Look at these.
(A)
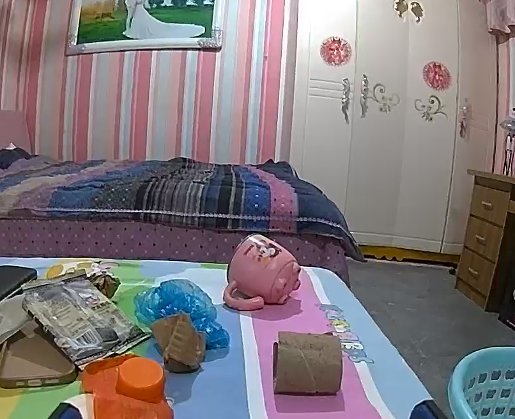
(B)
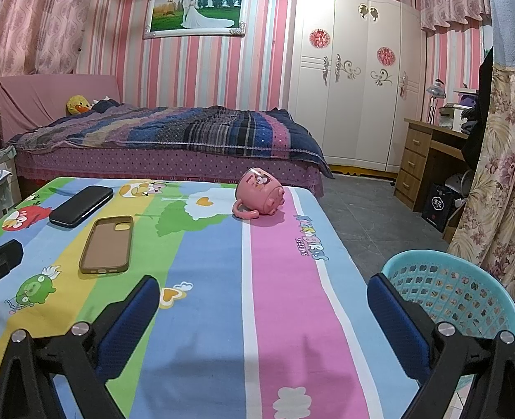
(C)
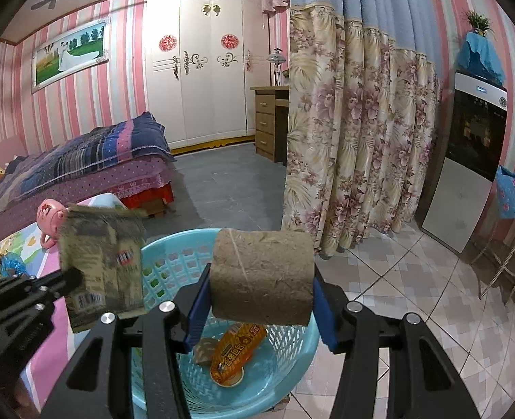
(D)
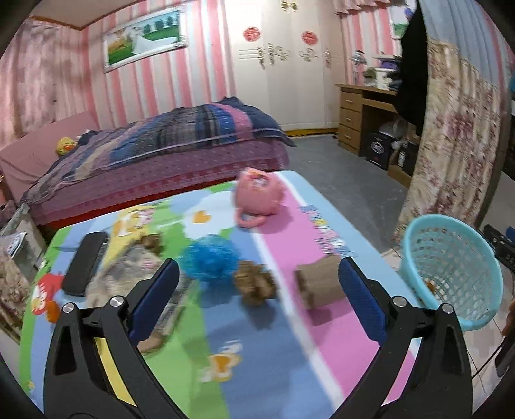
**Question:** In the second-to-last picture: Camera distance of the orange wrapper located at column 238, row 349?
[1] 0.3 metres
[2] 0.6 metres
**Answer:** 1

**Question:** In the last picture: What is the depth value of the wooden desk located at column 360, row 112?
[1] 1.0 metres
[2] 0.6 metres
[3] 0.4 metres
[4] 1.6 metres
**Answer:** 4

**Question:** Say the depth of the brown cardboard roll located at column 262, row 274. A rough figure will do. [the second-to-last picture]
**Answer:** 0.1 metres

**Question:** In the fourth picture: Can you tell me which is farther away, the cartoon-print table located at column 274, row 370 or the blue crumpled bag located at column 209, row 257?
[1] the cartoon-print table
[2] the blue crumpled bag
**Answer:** 2

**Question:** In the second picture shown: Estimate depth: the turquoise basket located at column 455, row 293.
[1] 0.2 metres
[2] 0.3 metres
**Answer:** 2

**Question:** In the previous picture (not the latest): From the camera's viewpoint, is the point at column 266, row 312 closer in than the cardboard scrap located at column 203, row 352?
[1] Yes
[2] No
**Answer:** 1

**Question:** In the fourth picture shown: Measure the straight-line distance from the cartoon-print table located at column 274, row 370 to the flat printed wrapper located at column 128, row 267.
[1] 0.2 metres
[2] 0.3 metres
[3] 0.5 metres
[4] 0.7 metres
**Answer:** 1

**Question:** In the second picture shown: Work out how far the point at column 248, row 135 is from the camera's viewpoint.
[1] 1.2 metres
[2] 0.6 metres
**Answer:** 1

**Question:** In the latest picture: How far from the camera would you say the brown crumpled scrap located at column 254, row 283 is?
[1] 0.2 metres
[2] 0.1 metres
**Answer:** 1

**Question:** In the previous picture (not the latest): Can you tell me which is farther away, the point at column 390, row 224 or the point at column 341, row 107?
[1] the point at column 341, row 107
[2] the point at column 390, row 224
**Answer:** 2

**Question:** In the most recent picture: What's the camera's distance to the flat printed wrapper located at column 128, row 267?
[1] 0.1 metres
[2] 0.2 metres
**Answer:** 2

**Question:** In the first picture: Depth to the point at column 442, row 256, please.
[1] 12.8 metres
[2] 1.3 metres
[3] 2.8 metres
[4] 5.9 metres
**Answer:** 3

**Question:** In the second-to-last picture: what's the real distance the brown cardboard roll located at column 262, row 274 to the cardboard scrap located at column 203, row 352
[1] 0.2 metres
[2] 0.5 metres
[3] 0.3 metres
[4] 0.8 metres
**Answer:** 3

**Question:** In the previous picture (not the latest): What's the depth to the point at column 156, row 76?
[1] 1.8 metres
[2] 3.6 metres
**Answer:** 1

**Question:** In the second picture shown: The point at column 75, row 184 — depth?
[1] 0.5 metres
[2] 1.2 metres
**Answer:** 1

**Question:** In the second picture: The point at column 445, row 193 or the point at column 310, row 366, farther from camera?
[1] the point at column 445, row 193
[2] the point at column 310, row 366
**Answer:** 1

